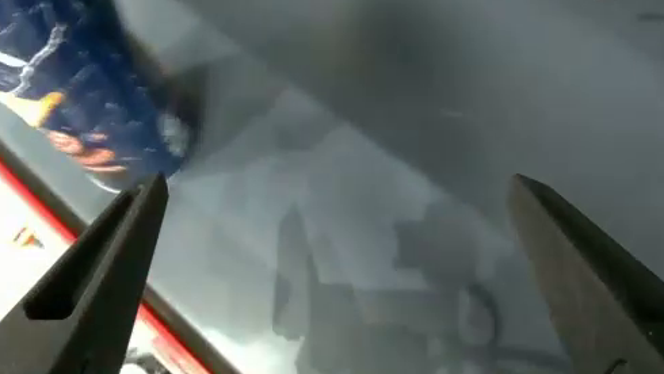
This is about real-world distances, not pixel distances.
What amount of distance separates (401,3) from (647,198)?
0.181 m

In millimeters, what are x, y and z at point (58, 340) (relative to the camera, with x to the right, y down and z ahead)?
(-44, 25, 68)

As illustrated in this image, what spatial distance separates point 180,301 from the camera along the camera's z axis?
22.5 cm

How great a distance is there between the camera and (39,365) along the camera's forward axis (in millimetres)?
64

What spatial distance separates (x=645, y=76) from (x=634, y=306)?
23.5 centimetres

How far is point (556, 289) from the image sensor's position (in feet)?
0.337

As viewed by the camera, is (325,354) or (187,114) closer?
(325,354)

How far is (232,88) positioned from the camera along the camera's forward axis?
26.8 centimetres

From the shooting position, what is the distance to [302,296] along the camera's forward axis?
0.225m

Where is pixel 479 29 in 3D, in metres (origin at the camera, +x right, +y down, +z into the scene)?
(0.090, -0.098, 0.281)

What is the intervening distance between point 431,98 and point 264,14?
0.120m

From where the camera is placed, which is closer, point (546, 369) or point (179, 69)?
point (546, 369)

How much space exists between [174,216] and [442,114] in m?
0.164

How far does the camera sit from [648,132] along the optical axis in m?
0.256

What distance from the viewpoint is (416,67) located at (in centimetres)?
27.2

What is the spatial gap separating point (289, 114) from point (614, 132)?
18.5cm

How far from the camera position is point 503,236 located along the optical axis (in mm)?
237

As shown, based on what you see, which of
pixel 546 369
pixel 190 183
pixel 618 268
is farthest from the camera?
pixel 190 183

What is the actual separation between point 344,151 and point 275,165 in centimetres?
4.0

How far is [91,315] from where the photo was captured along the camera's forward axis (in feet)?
0.250

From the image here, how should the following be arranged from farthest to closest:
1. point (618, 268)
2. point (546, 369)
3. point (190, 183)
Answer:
1. point (190, 183)
2. point (546, 369)
3. point (618, 268)

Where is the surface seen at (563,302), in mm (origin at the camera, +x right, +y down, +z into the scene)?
(51, 26, 100)

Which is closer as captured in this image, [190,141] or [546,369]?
[546,369]
